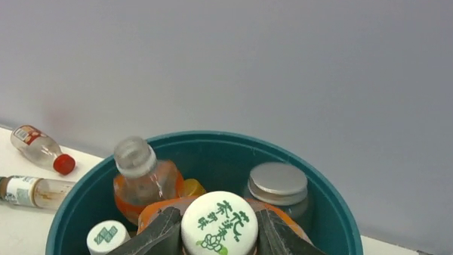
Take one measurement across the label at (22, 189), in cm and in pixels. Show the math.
Real size ≈ 4.9 cm
Opposite edges: (20, 204), (24, 176)
Size in the image = √((24 - 20)² + (204 - 176)²) = 28 px
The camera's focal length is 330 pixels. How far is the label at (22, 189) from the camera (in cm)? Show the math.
Distance = focal length · real size / size in the image = 330 · 4.9 / 28 = 57.8 cm
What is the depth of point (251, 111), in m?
0.531
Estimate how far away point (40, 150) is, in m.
0.659
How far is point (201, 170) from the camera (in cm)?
36.2
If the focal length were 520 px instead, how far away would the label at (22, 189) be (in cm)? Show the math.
Distance = focal length · real size / size in the image = 520 · 4.9 / 28 = 91.0 cm
